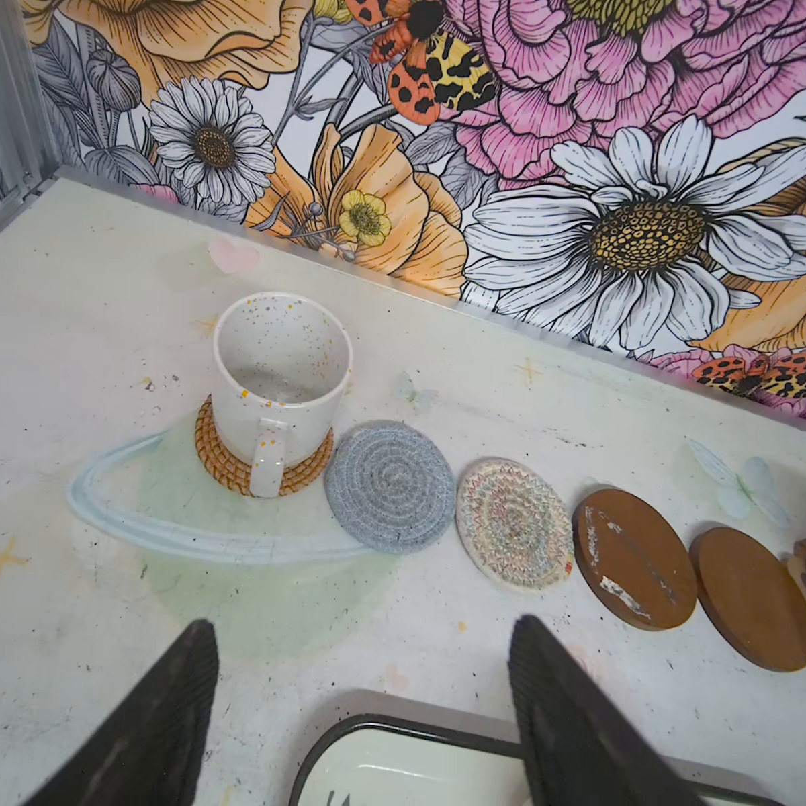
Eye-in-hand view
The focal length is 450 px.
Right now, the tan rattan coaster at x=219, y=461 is 26.3 centimetres from the gripper tips.
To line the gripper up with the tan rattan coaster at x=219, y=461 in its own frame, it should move 10.5 centimetres to the left and 10.7 centimetres down.
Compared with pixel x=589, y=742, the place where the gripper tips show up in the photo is higher.
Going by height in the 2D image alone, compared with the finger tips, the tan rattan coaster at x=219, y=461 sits higher.
